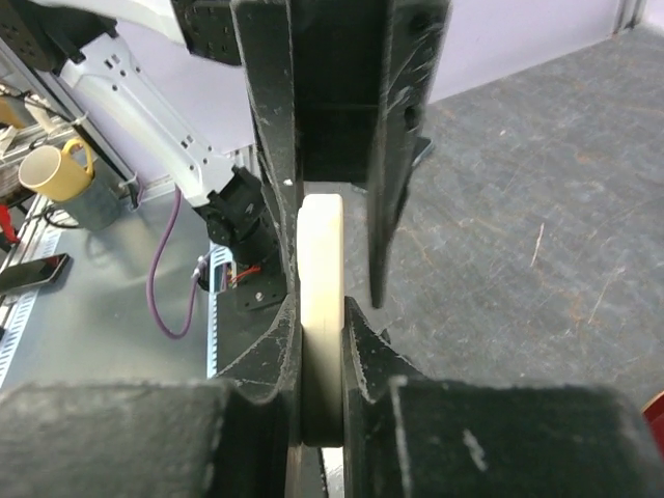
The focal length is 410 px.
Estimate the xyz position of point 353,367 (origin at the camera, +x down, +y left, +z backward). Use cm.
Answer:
(2.5, -0.5, -8.5)

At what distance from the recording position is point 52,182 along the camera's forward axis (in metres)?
0.675

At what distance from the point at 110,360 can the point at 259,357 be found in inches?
22.89

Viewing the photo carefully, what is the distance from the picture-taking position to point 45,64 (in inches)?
15.37

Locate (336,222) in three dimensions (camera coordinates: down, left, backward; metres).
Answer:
(-0.008, -0.002, -0.114)

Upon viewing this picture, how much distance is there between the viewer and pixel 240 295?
569mm

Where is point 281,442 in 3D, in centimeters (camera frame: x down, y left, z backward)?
(2.5, 0.6, -5.3)

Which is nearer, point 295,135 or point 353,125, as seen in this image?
point 295,135

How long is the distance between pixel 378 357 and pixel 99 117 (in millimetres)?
807

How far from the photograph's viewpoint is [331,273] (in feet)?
0.364

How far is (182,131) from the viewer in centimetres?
45.8

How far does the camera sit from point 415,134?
0.547ft

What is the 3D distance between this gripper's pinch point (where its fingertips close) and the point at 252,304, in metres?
0.419

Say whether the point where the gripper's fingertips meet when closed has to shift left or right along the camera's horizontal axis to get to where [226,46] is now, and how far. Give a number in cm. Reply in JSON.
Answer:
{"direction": "left", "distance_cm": 6.7}

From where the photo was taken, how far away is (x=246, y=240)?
21.72 inches

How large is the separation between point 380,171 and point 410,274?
14.49 inches

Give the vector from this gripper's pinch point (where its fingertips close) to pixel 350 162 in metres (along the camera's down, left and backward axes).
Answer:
(-0.067, -0.012, -0.065)

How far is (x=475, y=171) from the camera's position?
0.606m

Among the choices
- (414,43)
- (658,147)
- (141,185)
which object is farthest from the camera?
(141,185)

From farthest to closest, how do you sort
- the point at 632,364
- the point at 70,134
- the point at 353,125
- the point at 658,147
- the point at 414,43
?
the point at 70,134 > the point at 658,147 > the point at 632,364 > the point at 353,125 > the point at 414,43

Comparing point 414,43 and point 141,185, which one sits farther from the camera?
point 141,185

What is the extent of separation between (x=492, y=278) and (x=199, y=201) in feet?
1.195

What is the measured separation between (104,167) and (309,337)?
2.624 ft

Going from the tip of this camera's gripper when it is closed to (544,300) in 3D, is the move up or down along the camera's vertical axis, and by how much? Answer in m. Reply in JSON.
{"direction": "down", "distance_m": 0.035}

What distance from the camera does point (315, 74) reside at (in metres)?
0.174

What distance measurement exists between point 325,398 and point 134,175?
0.830m

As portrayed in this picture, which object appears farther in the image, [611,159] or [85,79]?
[611,159]
